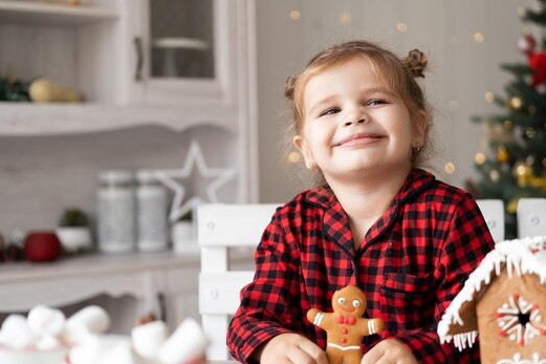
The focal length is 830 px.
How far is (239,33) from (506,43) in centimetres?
148

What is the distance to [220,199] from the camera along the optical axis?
267 cm

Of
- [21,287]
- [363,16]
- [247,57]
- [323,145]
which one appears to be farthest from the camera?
[363,16]

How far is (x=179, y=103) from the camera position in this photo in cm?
248

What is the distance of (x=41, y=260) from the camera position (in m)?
2.34

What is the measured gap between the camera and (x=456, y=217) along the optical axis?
1.02 m

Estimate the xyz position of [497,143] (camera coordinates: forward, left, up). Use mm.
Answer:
(2844, -772, 133)

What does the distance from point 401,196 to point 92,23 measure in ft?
5.61

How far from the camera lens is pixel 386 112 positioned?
101 centimetres

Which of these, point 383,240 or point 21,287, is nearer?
point 383,240

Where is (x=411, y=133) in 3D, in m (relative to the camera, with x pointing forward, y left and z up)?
(1.09, -0.18, 0.06)

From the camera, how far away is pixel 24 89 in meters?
2.36

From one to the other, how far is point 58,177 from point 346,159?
1.82 metres

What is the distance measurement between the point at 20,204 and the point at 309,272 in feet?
5.73

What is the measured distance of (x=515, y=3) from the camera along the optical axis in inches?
140

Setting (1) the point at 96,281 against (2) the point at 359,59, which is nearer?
(2) the point at 359,59

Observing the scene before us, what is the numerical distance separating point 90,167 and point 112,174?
18 centimetres

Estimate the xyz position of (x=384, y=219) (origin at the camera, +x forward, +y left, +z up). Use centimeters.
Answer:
(105, -14, -5)

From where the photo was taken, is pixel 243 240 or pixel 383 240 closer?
pixel 383 240

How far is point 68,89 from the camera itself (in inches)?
96.4

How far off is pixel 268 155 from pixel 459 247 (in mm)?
1950

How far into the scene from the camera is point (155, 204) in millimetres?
2575

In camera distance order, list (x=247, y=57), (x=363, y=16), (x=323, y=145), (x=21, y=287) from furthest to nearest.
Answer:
1. (x=363, y=16)
2. (x=247, y=57)
3. (x=21, y=287)
4. (x=323, y=145)
